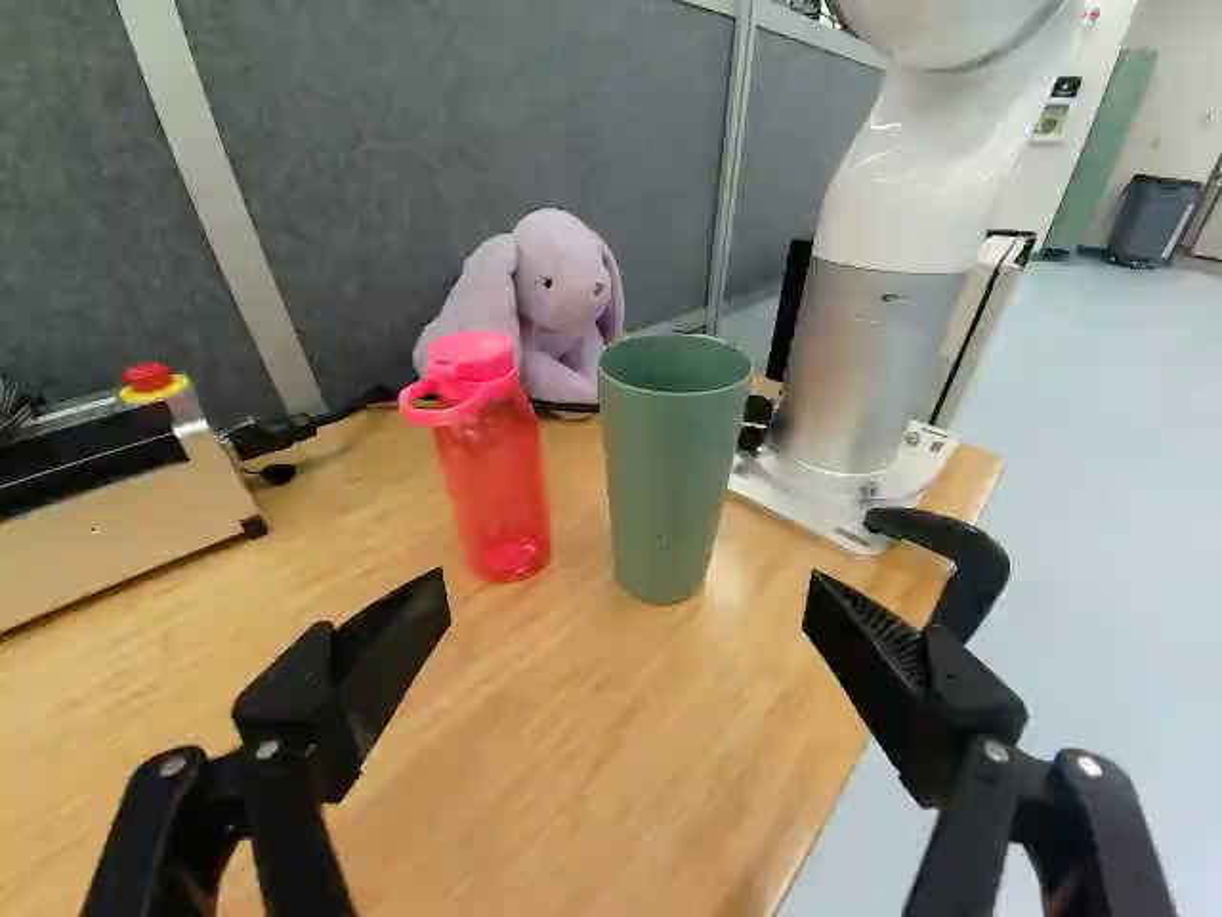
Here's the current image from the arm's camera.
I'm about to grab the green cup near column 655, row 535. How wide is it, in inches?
Roughly 2.7 inches.
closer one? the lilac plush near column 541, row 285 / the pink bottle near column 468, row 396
The pink bottle.
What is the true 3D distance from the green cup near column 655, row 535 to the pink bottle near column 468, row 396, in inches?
Roughly 5.3 inches.
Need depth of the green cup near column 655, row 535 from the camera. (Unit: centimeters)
Roughly 27.6 centimeters.
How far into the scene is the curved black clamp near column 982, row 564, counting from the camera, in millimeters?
Roughly 325 millimeters.
